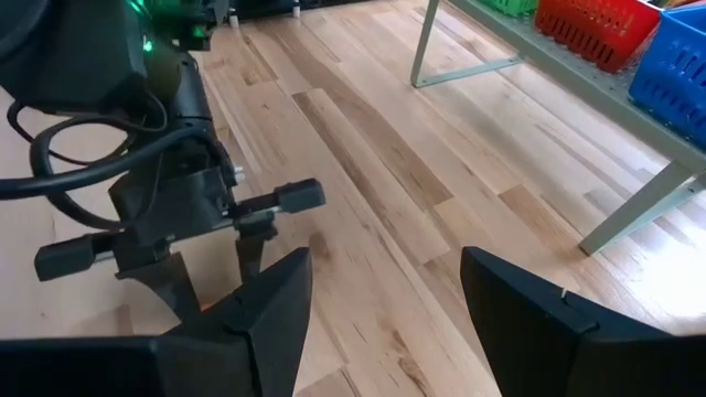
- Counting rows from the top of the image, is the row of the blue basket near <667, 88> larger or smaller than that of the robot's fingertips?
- smaller
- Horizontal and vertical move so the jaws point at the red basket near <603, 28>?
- right by 0.183 metres, up by 0.083 metres
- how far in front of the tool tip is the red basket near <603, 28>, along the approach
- 0.217 metres
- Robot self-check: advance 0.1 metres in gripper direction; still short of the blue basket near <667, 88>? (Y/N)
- Y
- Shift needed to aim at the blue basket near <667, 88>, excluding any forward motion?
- right by 0.202 metres, up by 0.040 metres
